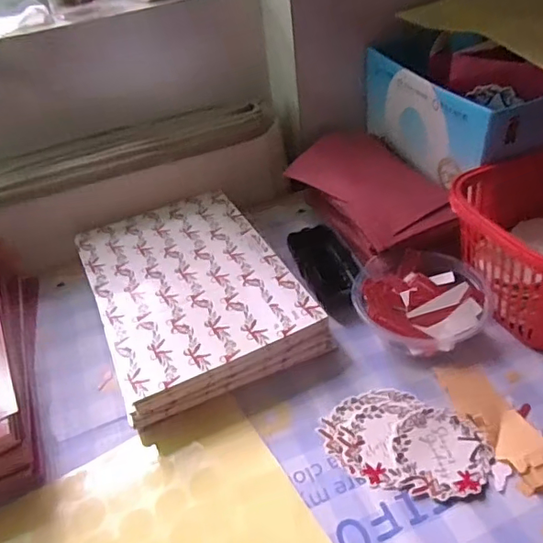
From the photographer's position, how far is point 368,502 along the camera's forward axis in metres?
0.366

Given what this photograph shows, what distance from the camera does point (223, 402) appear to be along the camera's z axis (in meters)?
0.442

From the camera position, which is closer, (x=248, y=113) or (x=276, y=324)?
(x=276, y=324)

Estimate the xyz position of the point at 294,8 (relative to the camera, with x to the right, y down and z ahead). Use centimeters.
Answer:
(2.5, -27.8, 55.6)

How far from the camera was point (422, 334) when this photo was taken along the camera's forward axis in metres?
0.449

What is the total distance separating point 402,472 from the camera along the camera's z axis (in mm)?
377

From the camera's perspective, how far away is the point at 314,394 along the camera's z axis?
440 mm

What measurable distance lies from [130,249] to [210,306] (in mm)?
137

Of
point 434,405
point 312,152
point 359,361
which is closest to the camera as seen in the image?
point 434,405

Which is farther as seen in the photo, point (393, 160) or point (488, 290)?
point (393, 160)

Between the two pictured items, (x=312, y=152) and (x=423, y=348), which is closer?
(x=423, y=348)

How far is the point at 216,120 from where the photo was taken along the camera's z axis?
0.632 metres

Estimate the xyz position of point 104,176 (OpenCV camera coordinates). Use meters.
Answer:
(-0.196, -0.111, 0.613)

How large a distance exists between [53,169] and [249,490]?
415 millimetres

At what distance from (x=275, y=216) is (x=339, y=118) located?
0.141 meters

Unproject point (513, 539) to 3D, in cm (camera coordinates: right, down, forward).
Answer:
(15.5, 17.2, 33.6)

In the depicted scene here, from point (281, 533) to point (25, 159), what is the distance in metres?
0.479

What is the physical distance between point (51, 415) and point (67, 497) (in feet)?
0.271

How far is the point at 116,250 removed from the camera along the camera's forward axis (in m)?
0.559

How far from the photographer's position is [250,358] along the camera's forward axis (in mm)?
436

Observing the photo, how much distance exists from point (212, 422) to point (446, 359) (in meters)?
0.204

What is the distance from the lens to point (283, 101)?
0.659m

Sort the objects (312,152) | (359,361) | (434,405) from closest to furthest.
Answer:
(434,405)
(359,361)
(312,152)
